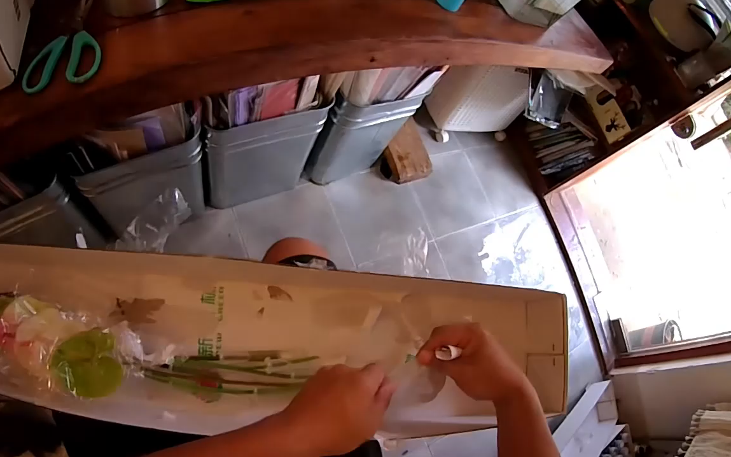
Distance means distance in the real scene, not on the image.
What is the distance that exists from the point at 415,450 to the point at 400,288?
0.772 meters

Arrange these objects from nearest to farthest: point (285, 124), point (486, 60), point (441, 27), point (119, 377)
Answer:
point (119, 377), point (441, 27), point (486, 60), point (285, 124)

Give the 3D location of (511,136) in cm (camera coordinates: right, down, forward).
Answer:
(62.5, -40.7, 157.3)

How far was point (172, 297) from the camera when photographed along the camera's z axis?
0.478m

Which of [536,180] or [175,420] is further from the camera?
[536,180]

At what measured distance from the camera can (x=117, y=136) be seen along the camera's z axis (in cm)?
61.2

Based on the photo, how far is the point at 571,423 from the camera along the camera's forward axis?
107.9cm

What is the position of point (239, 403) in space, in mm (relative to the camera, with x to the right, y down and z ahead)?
(-162, 222, 448)

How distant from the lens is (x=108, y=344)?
0.361m

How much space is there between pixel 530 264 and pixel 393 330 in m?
1.097

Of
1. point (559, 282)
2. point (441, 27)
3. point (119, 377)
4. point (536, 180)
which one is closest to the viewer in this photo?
point (119, 377)

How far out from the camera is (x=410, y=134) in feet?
4.405

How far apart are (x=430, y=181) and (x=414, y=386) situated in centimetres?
97.3

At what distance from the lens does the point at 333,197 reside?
49.35 inches

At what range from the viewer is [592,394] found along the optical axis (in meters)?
1.200

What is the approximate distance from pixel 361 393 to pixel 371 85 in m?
0.653

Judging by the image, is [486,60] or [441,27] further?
[486,60]

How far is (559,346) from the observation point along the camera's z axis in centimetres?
51.8

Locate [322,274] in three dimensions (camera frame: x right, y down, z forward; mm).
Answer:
(-60, 64, 541)

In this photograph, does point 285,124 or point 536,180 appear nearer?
point 285,124

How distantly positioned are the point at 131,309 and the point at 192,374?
0.414 ft

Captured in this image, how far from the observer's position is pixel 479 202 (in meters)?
1.427

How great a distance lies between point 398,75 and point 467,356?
0.647 m
